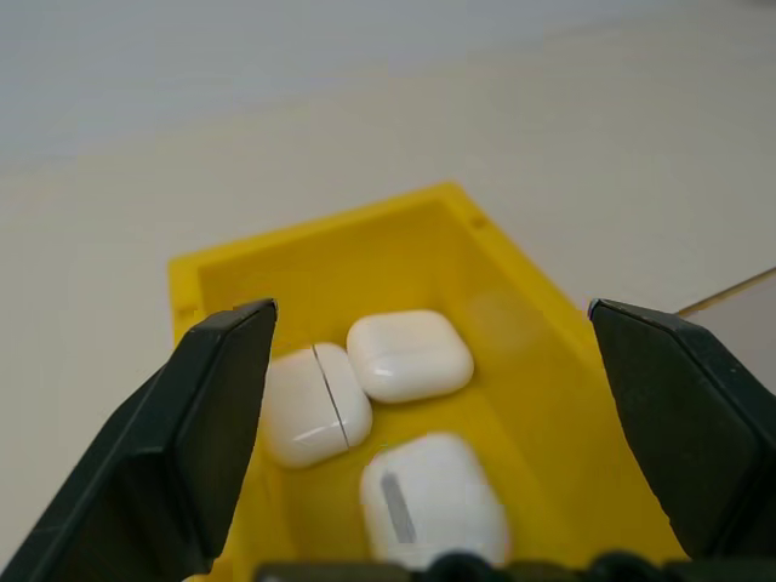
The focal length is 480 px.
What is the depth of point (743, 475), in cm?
6.1
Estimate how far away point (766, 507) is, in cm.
6.1
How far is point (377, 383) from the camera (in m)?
0.177
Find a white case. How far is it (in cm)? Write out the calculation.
Location: (433, 500)
Edges: (362, 504), (496, 496)
Span in the image = √((496 - 362)² + (504 - 496)²) = 134 px
Actual span ≈ 4.4 cm
Distance from the camera = focal length × actual span / span in the image = 480 × 4.4 / 134 = 15.8 cm
